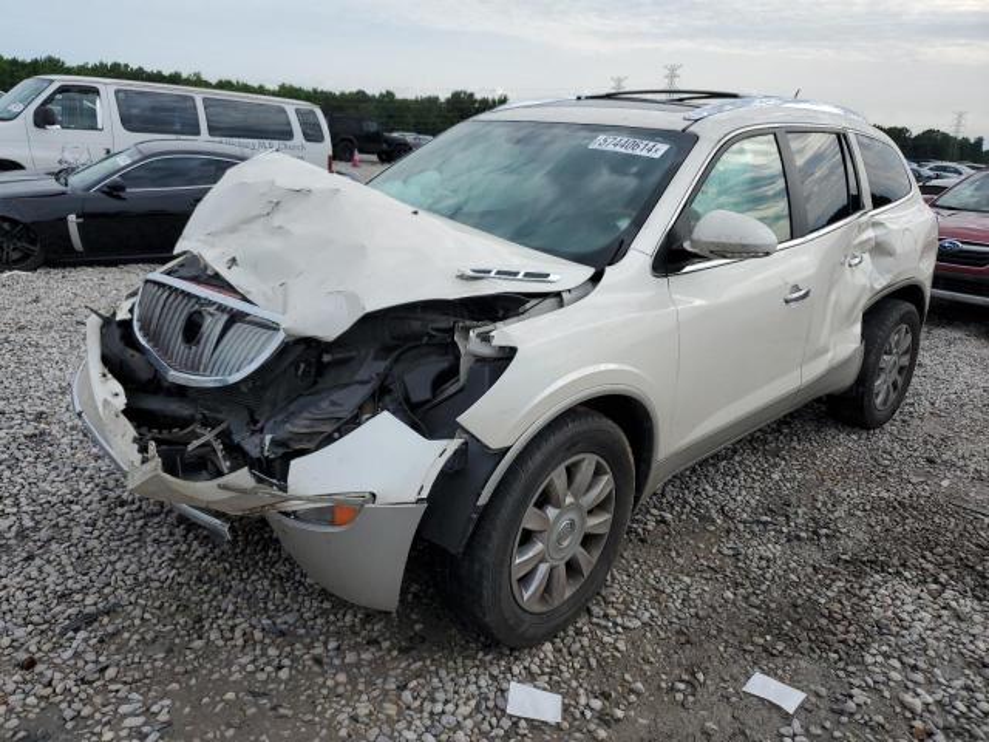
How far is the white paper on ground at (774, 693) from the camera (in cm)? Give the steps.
Endpoints: (748, 679), (800, 705)
Real size ≈ 19.8 cm
Apparent size = √((800 − 748)² + (705 − 679)²) = 58 px
Focal length ≈ 780 px
Depth = focal length × real size / apparent size = 780 × 19.8 / 58 = 266.3 cm
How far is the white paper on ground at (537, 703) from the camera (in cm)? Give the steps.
Endpoints: (507, 697), (562, 709)
Real size ≈ 18.3 cm
Apparent size = √((562 − 507)² + (709 − 697)²) = 56 px
Depth = focal length × real size / apparent size = 780 × 18.3 / 56 = 254.9 cm
